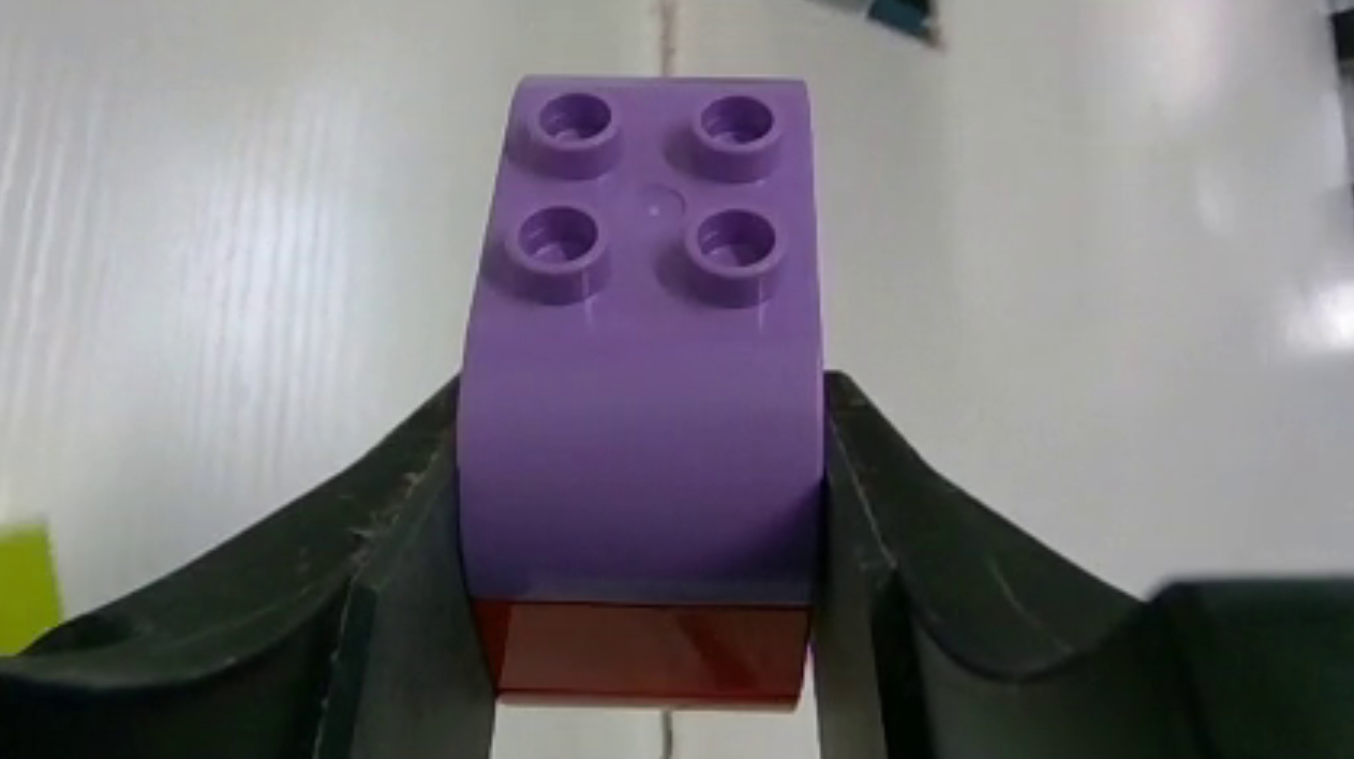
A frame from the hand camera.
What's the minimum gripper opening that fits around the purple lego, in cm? Somewhere near 3.2 cm.
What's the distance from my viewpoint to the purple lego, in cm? Its depth is about 11.4 cm.
